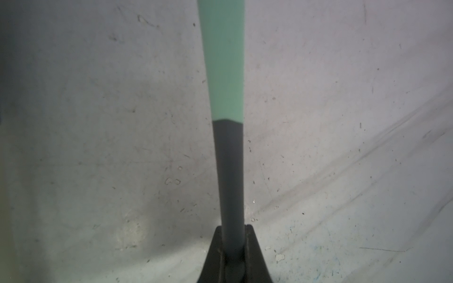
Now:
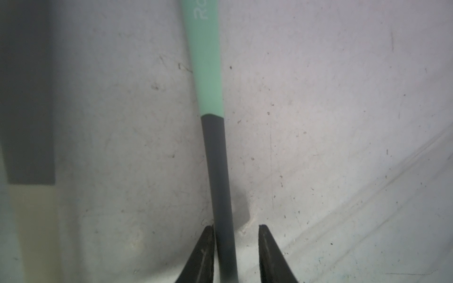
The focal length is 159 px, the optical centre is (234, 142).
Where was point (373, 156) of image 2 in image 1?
[345, 129]
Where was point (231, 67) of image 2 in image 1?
[194, 24]
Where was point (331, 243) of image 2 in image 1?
[303, 213]
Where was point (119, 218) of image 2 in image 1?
[77, 170]
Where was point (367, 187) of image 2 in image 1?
[339, 159]
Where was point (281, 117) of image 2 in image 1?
[248, 80]
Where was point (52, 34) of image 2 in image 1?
out of view
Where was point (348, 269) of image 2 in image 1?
[321, 240]
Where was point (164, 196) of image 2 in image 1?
[125, 151]
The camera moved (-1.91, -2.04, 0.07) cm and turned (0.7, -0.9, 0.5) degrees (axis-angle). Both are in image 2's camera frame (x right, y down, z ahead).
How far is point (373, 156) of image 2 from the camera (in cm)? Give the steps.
In image 1: (345, 129)
Lens distortion: small
Corrected for the turn = (345, 129) rotated by (-0.7, 0.9, -0.5) degrees = (349, 130)
Parallax in y = 130 − 156 = -26 px
Pixels from centre = 130 − 142 = -12 px
Depth = (focal length × move down − pixels from centre × move ahead) ÷ parallax = (159 × (-2.04) − (-12) × 0.07) ÷ (-26) = (-324.36 − (-0.84)) ÷ (-26) = -323.52 ÷ (-26) = 12.4 cm
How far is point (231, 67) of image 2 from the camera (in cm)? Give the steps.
In image 1: (194, 24)
Lens distortion: small, but non-square pixels can throw off triangulation
Depth by eye ≈ 8.6 cm
